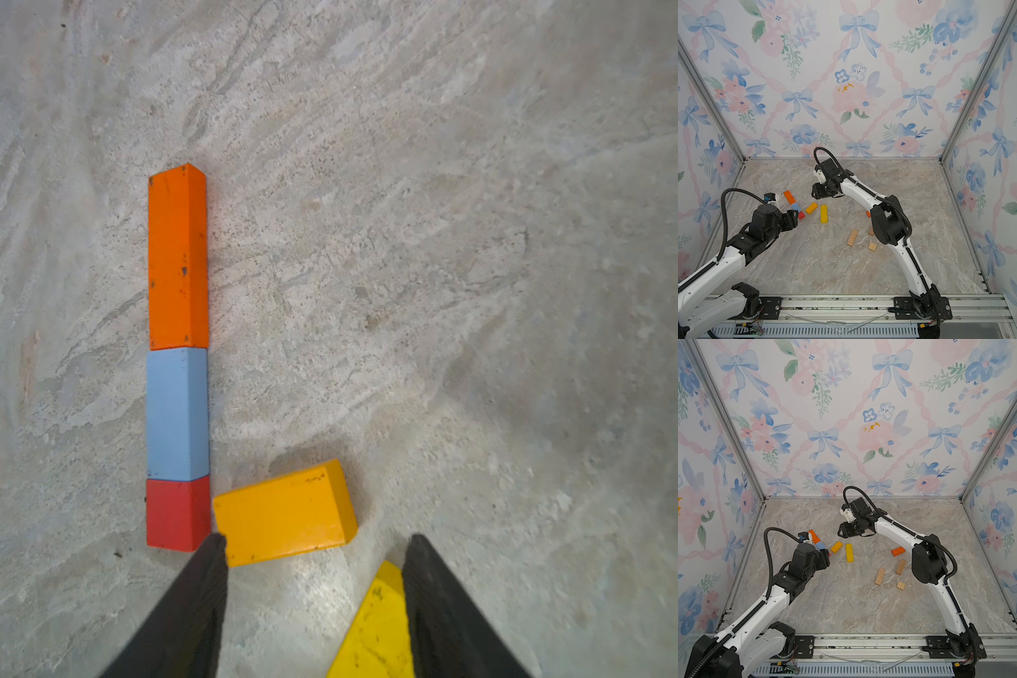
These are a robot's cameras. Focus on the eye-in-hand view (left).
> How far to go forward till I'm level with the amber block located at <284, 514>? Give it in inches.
1.9 in
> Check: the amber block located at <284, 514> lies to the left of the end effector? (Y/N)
Y
